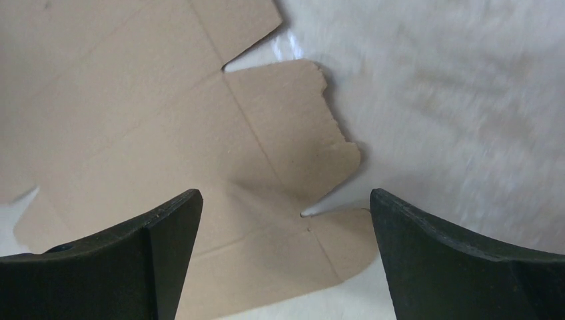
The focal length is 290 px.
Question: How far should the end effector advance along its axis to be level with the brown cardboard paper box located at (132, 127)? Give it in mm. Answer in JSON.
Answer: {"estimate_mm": 46}

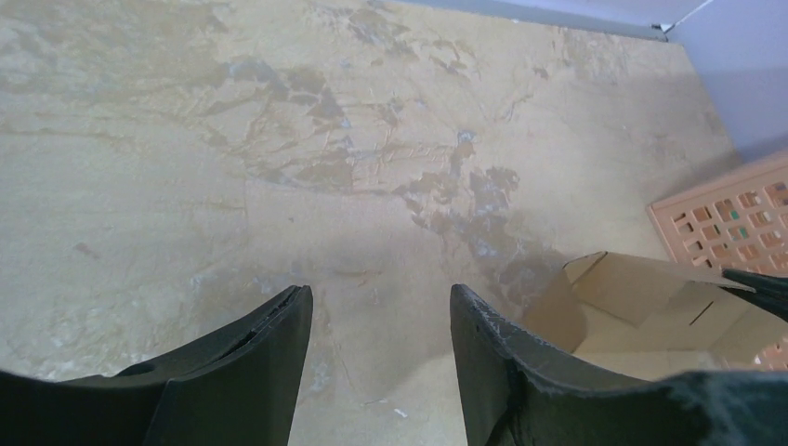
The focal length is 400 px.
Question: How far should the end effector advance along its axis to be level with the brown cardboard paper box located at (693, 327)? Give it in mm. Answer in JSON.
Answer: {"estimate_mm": 68}

